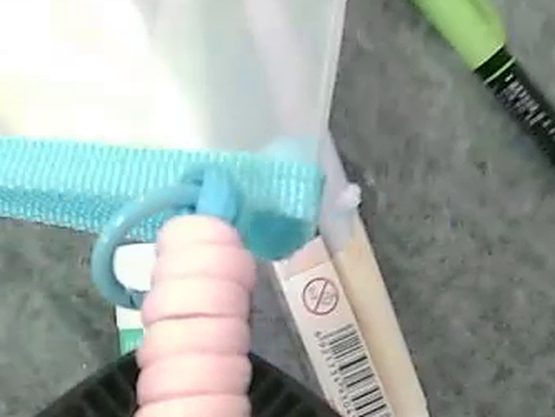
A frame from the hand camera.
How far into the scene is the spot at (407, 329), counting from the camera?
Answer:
Roughly 8.7 inches.
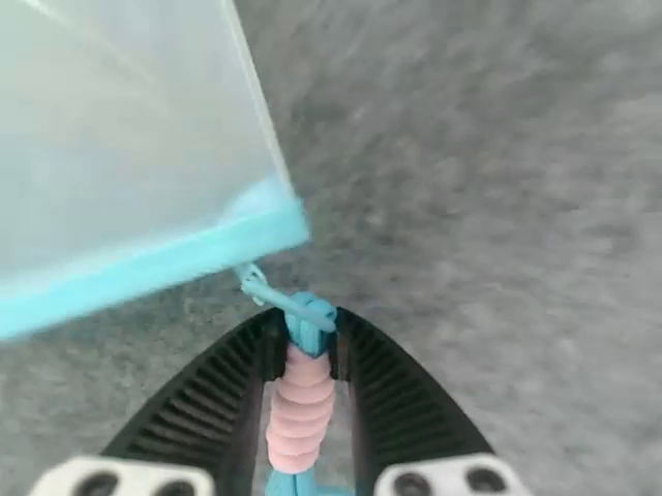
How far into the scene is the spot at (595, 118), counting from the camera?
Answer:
Roughly 6.2 inches.
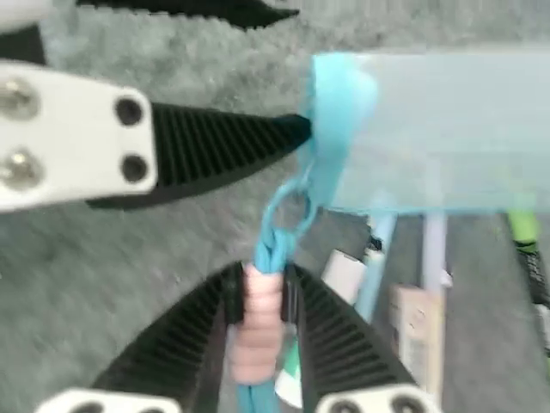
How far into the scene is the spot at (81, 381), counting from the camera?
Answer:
Roughly 7.9 inches.
